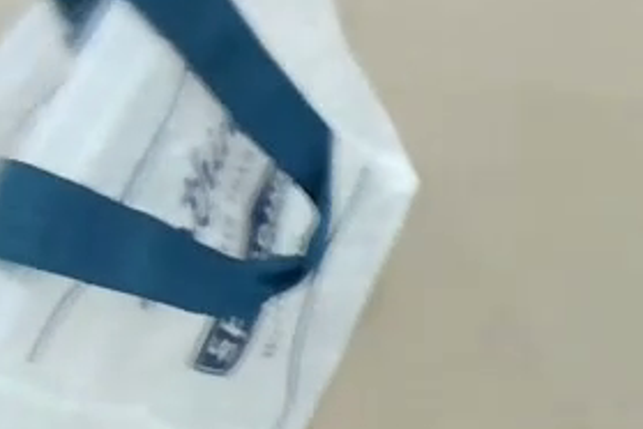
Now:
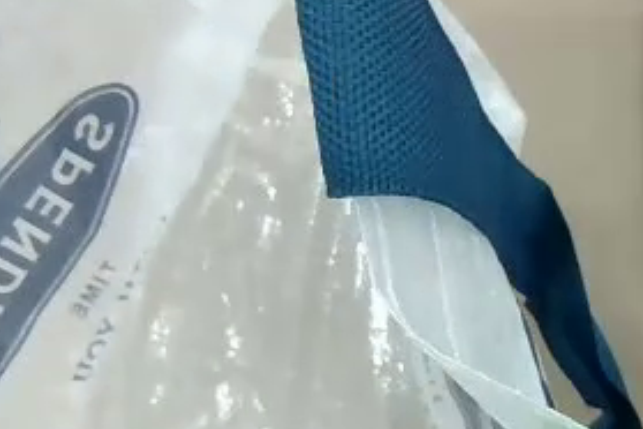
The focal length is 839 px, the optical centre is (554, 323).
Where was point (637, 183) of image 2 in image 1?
[433, 125]
